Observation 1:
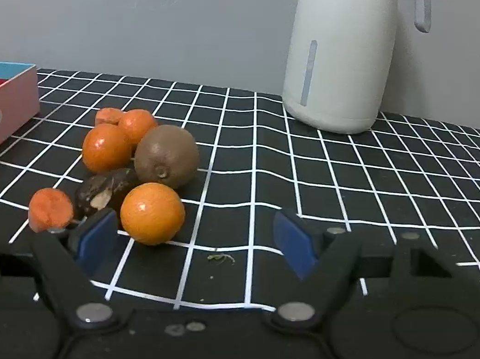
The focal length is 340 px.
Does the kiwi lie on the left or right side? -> left
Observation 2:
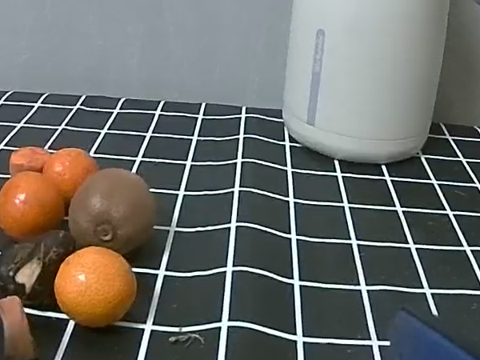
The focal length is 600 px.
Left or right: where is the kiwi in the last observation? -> left
